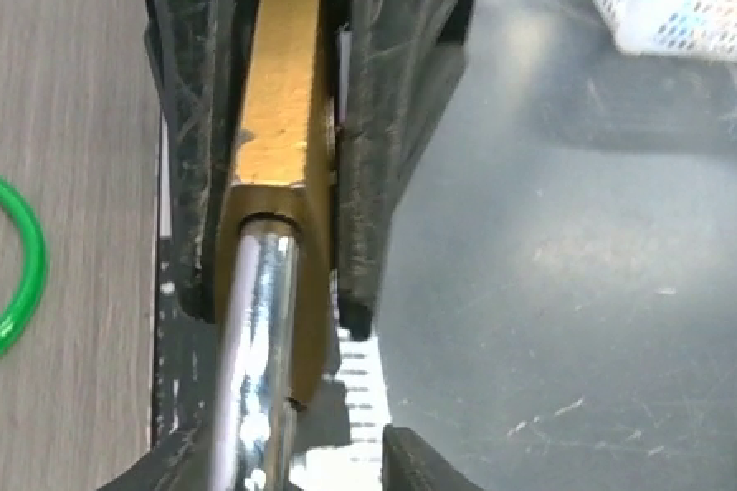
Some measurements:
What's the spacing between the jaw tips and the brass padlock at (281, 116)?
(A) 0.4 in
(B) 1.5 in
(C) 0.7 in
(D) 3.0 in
D
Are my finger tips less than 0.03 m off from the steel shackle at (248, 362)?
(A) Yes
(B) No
B
